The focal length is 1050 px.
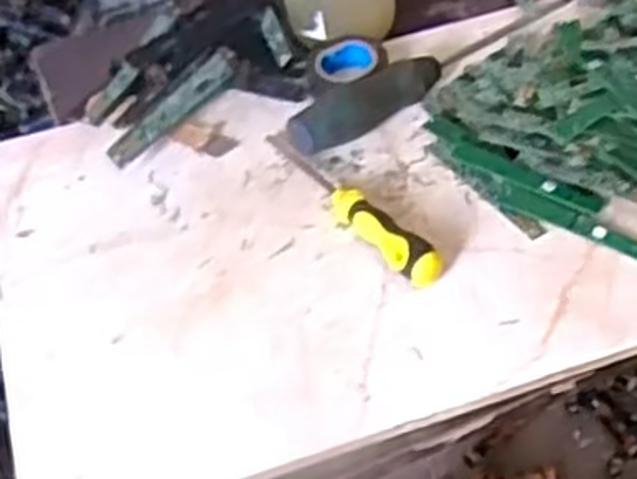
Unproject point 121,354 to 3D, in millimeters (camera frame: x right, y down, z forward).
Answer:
(-99, 59, 548)

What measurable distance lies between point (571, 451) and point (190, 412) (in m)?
0.524

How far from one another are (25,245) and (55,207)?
0.100 feet

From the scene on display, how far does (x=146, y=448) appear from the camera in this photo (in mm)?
507

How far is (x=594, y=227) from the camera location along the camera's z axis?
1.812 feet

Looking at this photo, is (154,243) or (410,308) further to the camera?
(154,243)

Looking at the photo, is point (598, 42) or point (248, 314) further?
point (598, 42)

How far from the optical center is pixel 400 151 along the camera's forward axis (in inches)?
24.50

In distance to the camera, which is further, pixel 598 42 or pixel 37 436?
pixel 598 42

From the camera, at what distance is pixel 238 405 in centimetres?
51.8

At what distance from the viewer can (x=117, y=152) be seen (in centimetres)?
63.1

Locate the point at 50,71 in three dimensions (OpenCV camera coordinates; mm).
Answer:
(-170, -105, 725)

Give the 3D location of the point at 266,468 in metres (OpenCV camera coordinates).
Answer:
(-0.025, 0.108, 0.496)

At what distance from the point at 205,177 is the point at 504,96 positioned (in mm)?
183

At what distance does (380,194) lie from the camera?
0.599 m

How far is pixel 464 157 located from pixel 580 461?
0.437m

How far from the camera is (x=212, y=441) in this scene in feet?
1.664

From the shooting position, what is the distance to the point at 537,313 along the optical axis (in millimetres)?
532

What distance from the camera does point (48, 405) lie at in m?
0.524

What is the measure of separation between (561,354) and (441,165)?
148mm

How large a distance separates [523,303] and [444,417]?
8.1cm
